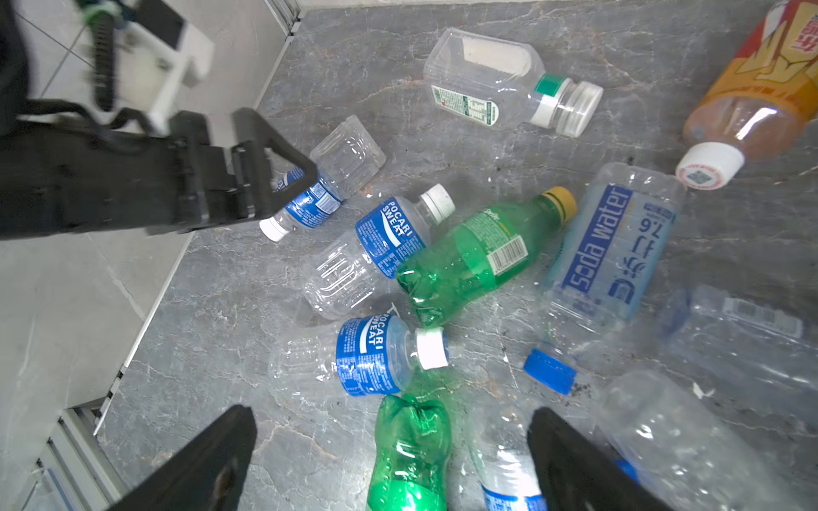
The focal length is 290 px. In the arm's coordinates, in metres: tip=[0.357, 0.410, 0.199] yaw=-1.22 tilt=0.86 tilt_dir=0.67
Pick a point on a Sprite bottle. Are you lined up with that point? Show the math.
Sprite bottle: pixel (478, 256)
Spot straight below the gripper: (459, 383)
Offset right in the image ≈ 0.030 m
Offset up in the image ≈ 0.089 m
Image right, in the arm's axes = (cos(yaw), sin(yaw)) = (cos(-1.22), sin(-1.22)) = (0.344, -0.939)
Image up, in the arm's axes = (-sin(yaw), cos(yaw)) = (0.939, 0.344)
Move = offset right · image right + offset up · image up = 0.030 · (0.344, -0.939) + 0.089 · (0.939, 0.344) = (0.094, 0.002) m
New position = tip + move = (0.357, 0.410) + (0.094, 0.002) = (0.451, 0.412) m
Length of the move = √(0.094² + 0.002²) = 0.094 m
Lined up (within 0.02 m)? 0.094 ≥ 0.02, so no
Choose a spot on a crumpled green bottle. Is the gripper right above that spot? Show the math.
Crumpled green bottle: pixel (411, 446)
Spot straight below the gripper: (459, 383)
Offset right in the image ≈ -0.032 m
Offset up in the image ≈ -0.037 m
Image right, in the arm's axes = (cos(yaw), sin(yaw)) = (cos(-1.22), sin(-1.22)) = (0.344, -0.939)
Image up, in the arm's axes = (-sin(yaw), cos(yaw)) = (0.939, 0.344)
Move = offset right · image right + offset up · image up = -0.032 · (0.344, -0.939) + (-0.037) · (0.939, 0.344) = (-0.046, 0.017) m
New position = tip + move = (0.357, 0.410) + (-0.046, 0.017) = (0.311, 0.427) m
Length of the move = √((-0.046)² + 0.017²) = 0.049 m
Lined up (within 0.02 m)? 0.049 ≥ 0.02, so no
